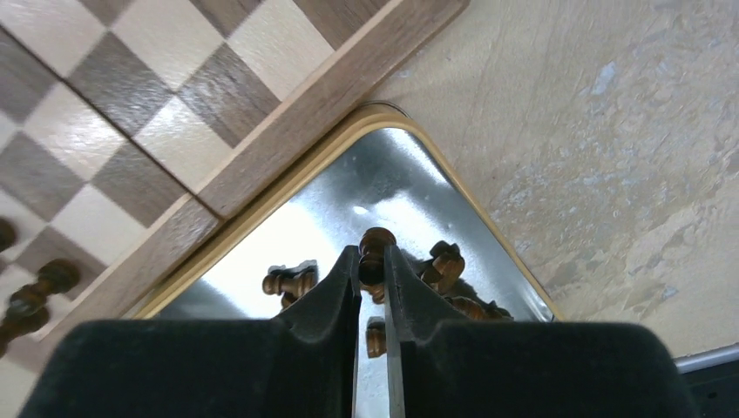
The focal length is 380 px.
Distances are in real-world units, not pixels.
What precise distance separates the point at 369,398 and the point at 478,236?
0.446ft

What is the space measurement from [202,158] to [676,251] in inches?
10.72

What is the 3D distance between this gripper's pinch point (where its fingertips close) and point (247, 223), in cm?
5.1

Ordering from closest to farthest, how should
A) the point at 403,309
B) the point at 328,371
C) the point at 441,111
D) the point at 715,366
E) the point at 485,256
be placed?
the point at 328,371, the point at 403,309, the point at 441,111, the point at 485,256, the point at 715,366

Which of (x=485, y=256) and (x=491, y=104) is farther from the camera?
(x=485, y=256)

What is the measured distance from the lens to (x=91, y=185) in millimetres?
164

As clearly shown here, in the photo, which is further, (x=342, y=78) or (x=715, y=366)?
(x=715, y=366)

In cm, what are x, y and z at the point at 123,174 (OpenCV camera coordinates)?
(-11.0, -1.8, 16.3)

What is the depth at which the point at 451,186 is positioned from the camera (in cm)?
19.7

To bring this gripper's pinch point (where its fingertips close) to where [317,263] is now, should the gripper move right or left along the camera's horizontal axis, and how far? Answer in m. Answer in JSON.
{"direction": "left", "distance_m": 0.031}

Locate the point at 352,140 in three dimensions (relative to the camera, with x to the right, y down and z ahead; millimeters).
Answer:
(-8, -26, 133)

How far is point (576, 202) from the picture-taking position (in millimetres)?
213

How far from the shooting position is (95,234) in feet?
0.566

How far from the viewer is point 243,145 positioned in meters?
0.162

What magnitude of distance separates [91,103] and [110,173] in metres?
0.030

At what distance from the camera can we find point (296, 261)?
210 mm

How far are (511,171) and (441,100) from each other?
0.181 feet

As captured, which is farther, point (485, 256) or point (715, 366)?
point (715, 366)

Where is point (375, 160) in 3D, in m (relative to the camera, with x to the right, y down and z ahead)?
(-0.001, -0.027, 0.190)

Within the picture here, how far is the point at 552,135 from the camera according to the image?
19.6 cm

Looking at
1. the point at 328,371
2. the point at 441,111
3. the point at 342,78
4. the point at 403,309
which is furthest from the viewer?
the point at 441,111

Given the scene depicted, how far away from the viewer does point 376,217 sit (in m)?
0.203

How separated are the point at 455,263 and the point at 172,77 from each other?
0.156 metres

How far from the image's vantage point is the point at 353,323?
83mm

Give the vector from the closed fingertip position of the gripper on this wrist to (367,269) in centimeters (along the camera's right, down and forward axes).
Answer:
(-0.2, 0.4, -1.4)

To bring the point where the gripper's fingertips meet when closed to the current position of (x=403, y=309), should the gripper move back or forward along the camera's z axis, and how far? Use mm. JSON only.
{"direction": "back", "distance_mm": 66}

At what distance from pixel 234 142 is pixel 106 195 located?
63mm
